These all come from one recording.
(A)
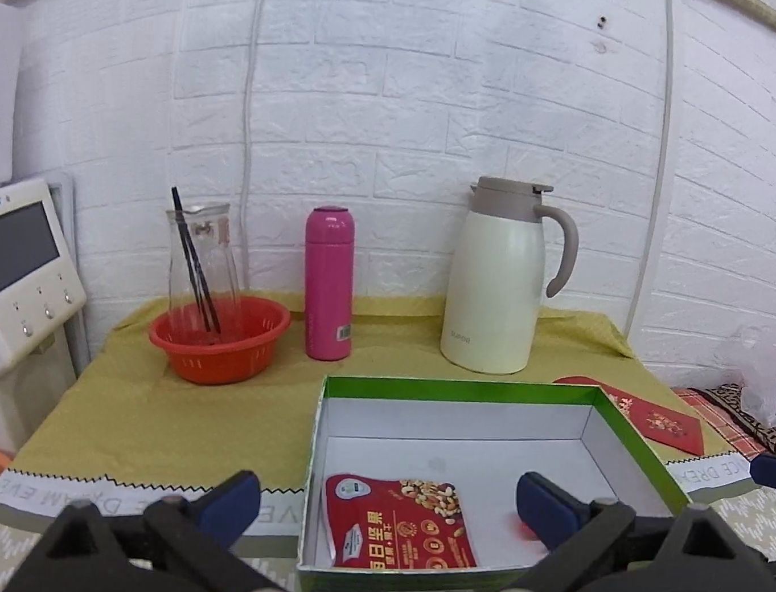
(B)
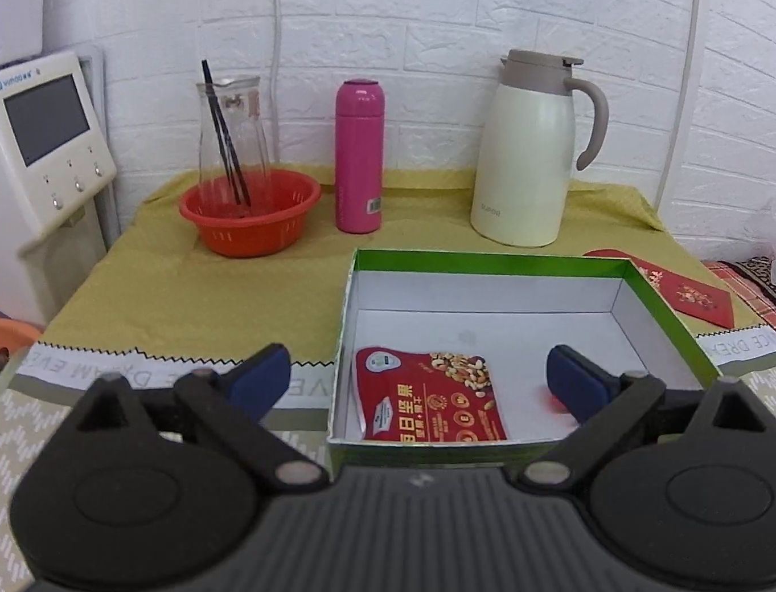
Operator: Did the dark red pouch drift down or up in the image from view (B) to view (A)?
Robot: down
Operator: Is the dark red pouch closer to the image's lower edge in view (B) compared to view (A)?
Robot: no
